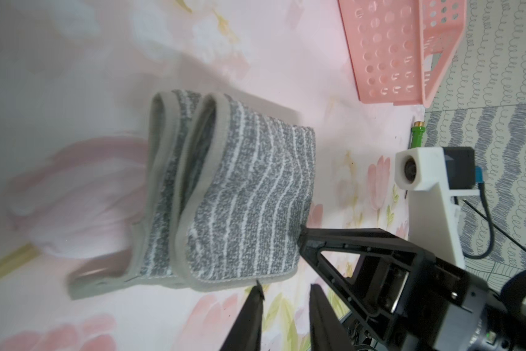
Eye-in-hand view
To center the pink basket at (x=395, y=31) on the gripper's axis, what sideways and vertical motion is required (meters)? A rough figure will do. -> right by 0.12 m and up by 0.12 m
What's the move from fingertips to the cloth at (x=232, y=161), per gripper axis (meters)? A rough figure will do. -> left by 0.03 m, up by 0.04 m and forward by 0.05 m
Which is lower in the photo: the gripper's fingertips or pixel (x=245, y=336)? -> pixel (x=245, y=336)
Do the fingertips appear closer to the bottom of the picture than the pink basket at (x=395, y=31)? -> yes
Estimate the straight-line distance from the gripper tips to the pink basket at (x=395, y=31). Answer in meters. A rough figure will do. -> 0.26 m
